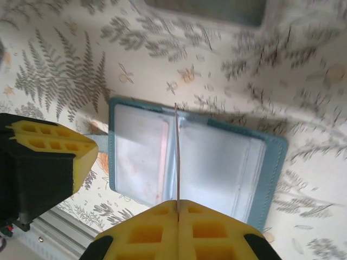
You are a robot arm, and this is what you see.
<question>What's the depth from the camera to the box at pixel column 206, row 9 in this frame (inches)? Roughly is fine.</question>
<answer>6 inches.</answer>
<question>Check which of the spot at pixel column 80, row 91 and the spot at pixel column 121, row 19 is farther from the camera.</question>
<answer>The spot at pixel column 80, row 91.</answer>
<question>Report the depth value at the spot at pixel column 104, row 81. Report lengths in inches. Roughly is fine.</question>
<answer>8 inches.</answer>
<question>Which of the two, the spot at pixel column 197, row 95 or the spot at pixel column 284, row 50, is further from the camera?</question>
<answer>The spot at pixel column 197, row 95.</answer>
